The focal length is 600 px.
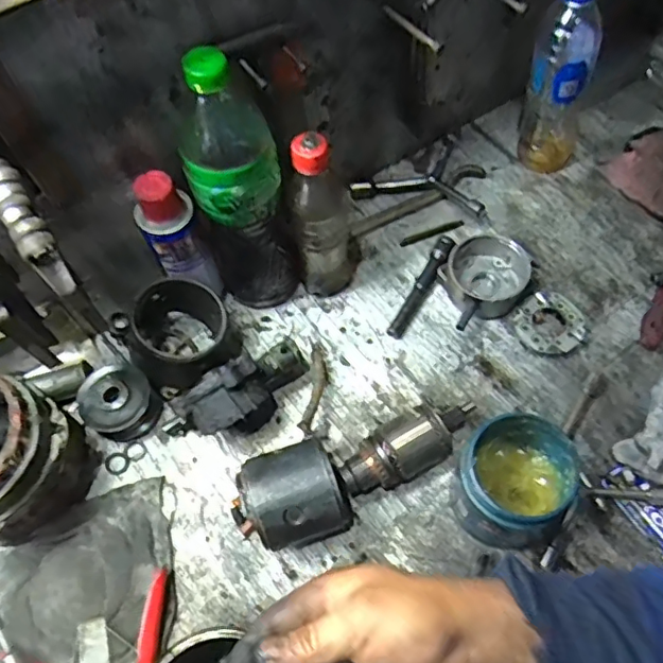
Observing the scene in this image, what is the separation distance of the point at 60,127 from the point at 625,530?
1.857 ft

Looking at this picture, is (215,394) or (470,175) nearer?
(215,394)

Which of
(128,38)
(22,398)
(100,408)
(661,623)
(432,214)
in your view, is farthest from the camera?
(432,214)

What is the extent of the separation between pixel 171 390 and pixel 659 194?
23.03 inches

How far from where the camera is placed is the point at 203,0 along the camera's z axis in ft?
1.489

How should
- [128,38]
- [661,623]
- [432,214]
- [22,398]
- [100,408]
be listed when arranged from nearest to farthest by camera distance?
[661,623] < [128,38] < [22,398] < [100,408] < [432,214]

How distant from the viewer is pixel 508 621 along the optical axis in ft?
1.064

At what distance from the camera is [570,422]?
1.888 ft

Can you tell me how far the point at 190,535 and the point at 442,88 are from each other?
21.38 inches

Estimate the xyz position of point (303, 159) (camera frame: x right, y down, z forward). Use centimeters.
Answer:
(-2.2, -13.8, 49.9)

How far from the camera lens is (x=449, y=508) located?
53.5 centimetres

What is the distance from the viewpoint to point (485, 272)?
0.655 m

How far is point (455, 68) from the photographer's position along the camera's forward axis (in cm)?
68.3

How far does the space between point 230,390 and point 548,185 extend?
1.486 ft

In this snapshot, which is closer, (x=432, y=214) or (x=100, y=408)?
(x=100, y=408)

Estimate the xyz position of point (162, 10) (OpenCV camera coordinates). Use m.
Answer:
(-0.117, -0.222, 0.442)

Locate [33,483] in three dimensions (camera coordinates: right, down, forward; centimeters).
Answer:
(-23.5, 12.1, 48.2)

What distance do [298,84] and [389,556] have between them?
1.389 ft

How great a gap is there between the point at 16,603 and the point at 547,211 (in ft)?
2.166

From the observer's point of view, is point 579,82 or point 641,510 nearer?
point 641,510

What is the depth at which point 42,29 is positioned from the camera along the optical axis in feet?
1.346

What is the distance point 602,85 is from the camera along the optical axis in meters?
0.754

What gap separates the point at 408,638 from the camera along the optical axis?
0.983ft
